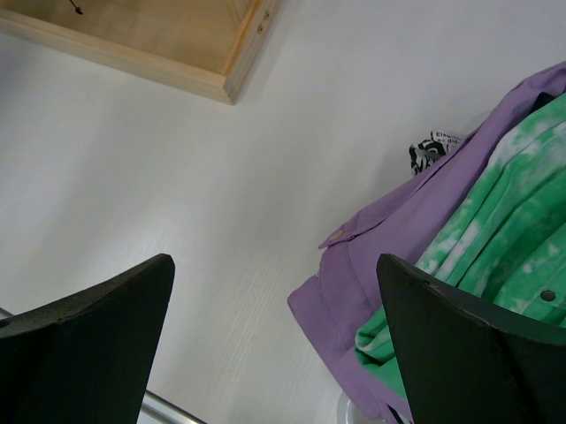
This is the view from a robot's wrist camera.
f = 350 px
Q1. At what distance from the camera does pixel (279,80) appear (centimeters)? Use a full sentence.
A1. The distance between the camera and pixel (279,80) comes out to 48.8 cm.

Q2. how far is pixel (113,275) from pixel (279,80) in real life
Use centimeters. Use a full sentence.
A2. The actual distance between pixel (279,80) and pixel (113,275) is close to 35.2 cm.

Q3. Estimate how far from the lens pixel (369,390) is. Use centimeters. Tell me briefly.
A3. Pixel (369,390) has a depth from the camera of 28.1 cm.

